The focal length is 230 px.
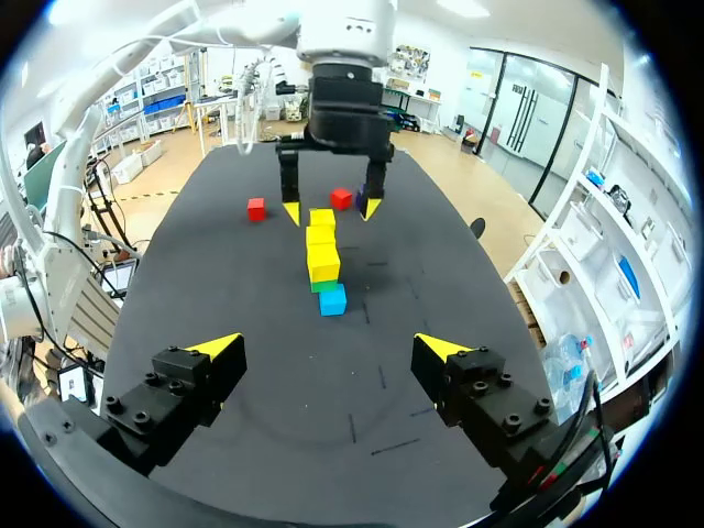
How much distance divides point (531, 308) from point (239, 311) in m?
1.65

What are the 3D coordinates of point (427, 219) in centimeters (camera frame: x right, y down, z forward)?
(19.7, -7.9, 47.6)

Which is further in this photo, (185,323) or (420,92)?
(420,92)

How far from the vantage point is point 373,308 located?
31.3 cm

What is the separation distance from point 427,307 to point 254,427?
0.920 feet

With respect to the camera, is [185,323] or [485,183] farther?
[485,183]

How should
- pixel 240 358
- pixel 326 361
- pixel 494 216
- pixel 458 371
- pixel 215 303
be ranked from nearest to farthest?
pixel 458 371 → pixel 240 358 → pixel 326 361 → pixel 215 303 → pixel 494 216

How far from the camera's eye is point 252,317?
0.922 ft

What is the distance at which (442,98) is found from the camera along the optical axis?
3411 millimetres

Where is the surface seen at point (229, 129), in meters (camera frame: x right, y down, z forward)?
(-1.421, -1.679, 2.517)

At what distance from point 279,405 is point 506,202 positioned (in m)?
3.21

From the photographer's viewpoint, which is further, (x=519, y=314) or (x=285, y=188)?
(x=519, y=314)

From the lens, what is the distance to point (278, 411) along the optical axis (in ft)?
0.67

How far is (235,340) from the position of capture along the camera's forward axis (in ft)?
0.31

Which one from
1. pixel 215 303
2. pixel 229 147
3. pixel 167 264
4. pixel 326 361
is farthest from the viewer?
pixel 229 147

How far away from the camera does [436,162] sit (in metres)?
2.78

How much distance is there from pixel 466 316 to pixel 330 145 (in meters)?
0.31

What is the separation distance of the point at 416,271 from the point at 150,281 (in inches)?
17.42

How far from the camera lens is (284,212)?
0.43 metres

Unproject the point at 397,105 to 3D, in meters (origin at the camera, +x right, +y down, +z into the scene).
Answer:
(1.109, -2.747, 3.489)

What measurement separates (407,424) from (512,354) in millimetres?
212

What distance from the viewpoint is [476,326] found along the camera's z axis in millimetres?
304

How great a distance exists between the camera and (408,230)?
0.44 m
